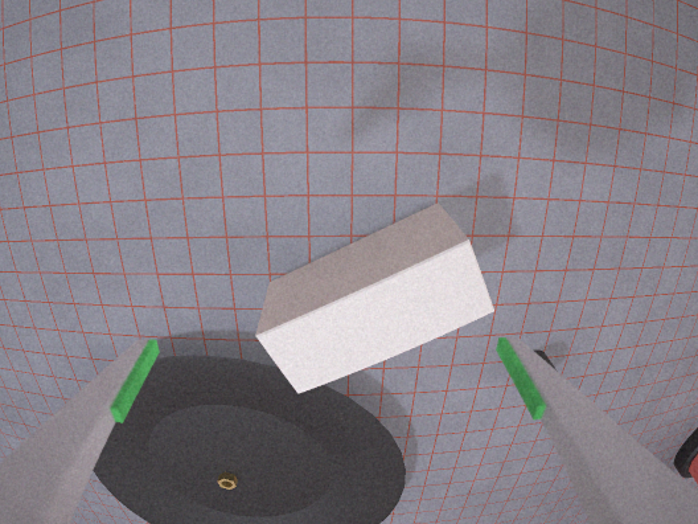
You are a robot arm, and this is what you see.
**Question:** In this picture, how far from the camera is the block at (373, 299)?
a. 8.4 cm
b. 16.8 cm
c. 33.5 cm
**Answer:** b. 16.8 cm

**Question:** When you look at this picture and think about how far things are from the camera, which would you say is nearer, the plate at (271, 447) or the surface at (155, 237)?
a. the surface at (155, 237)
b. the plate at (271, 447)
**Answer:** a. the surface at (155, 237)

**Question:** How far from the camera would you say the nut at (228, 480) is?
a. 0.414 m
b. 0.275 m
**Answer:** b. 0.275 m

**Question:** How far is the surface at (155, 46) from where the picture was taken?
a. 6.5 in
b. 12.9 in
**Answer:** a. 6.5 in

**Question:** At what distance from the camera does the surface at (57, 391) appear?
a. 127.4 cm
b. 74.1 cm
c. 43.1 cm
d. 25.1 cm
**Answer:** d. 25.1 cm

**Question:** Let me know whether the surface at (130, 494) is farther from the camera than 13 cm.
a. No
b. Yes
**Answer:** b. Yes

